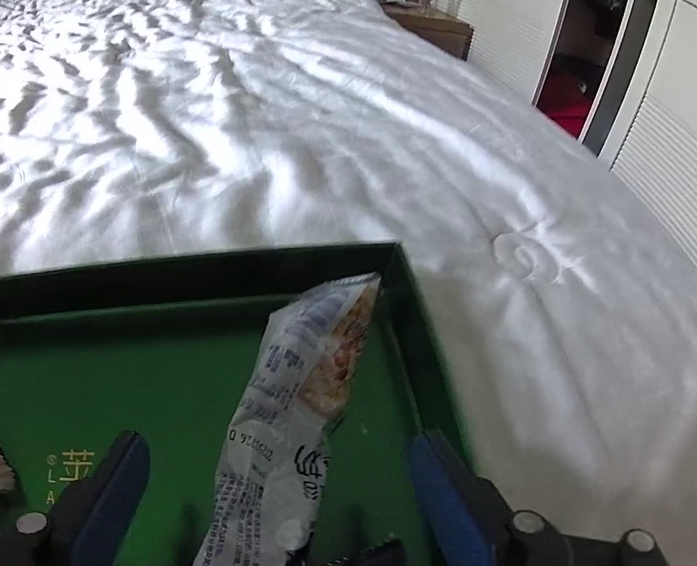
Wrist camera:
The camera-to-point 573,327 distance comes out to 21 cm.
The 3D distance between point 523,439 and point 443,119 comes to 27 cm.
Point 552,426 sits 17 cm from the camera.
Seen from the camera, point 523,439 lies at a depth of 17 cm.
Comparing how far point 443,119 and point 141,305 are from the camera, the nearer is point 141,305.
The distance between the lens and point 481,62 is 138 cm.
